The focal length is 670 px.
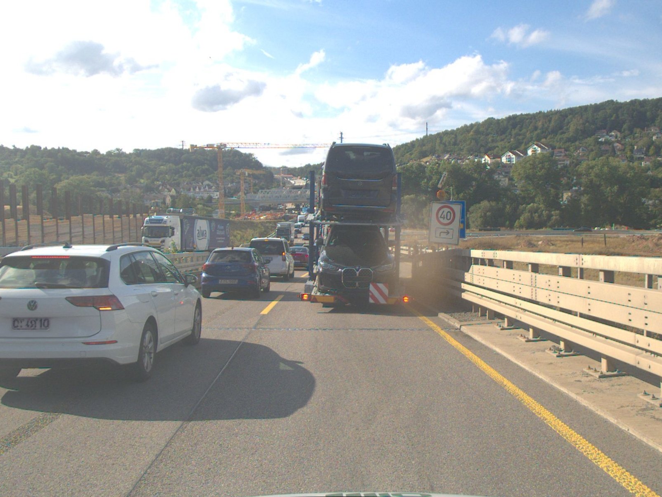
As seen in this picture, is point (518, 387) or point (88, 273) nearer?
point (88, 273)

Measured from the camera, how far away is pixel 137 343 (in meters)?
6.96

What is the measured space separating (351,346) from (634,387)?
14.1 ft

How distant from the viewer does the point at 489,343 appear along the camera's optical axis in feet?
33.9

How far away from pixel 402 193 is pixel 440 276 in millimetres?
2564

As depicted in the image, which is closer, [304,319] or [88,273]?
[88,273]

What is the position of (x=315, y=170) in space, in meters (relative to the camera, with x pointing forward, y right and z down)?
(18.47, -0.41, -2.04)

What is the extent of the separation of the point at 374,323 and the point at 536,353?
175 inches

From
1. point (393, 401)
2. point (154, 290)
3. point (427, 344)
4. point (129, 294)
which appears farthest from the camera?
point (427, 344)

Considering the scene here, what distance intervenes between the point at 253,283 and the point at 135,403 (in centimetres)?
1257

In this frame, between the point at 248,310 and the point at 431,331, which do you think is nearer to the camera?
the point at 431,331

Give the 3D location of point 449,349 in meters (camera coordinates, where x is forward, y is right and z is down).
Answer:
(9.76, 1.74, 1.41)

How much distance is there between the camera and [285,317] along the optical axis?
46.2ft

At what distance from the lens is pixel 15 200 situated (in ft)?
162

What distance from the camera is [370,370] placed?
8.14m

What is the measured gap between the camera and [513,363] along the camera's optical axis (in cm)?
867

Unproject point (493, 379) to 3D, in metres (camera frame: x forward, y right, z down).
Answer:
(7.57, 1.85, 1.42)

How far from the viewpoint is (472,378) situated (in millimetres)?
7734

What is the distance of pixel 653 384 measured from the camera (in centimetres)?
688

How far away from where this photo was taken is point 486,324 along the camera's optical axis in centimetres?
1200

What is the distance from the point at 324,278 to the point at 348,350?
17.8 feet

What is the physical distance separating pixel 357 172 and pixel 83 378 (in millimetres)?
9800

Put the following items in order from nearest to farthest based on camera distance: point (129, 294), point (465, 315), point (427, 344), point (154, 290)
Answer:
point (129, 294) → point (154, 290) → point (427, 344) → point (465, 315)
